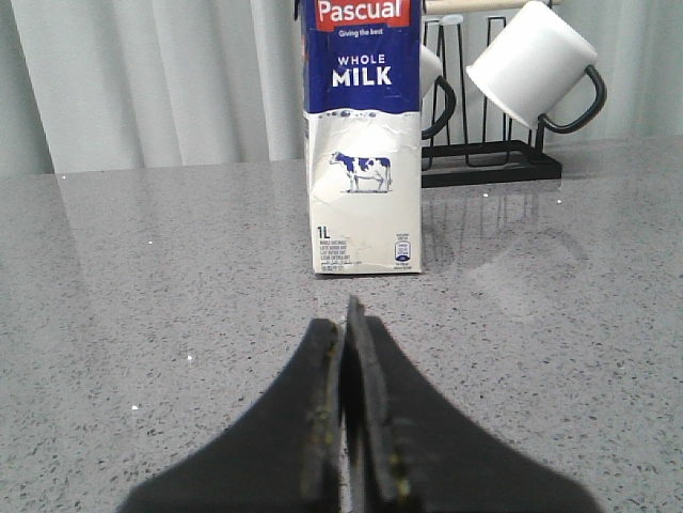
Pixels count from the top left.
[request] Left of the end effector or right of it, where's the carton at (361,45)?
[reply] Right
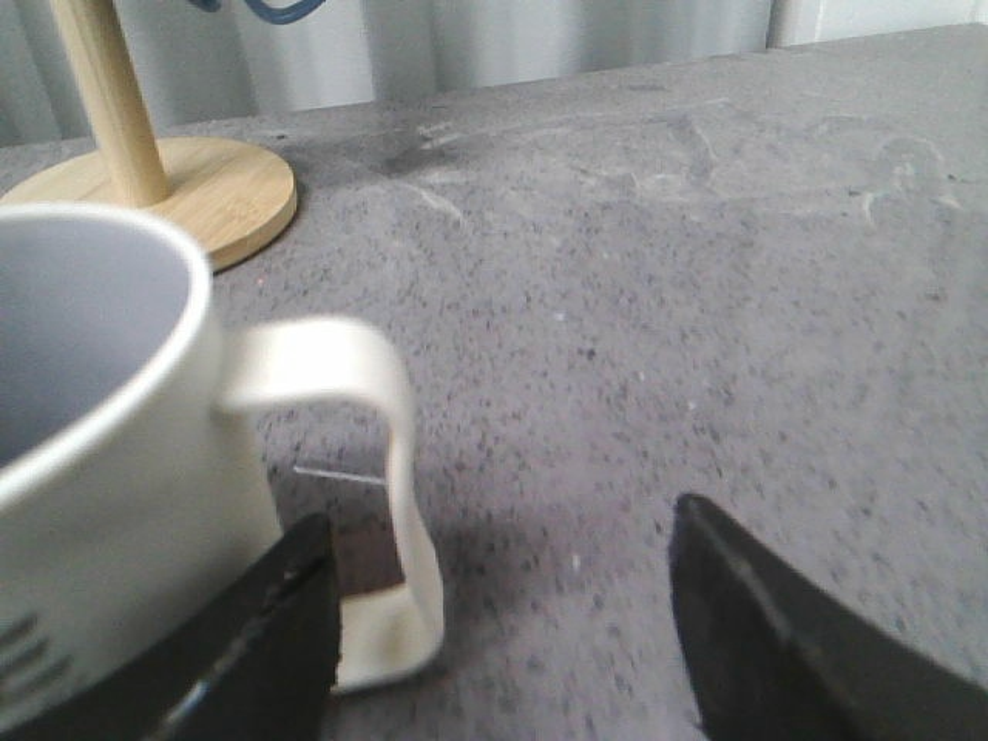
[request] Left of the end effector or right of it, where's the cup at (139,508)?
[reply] Left
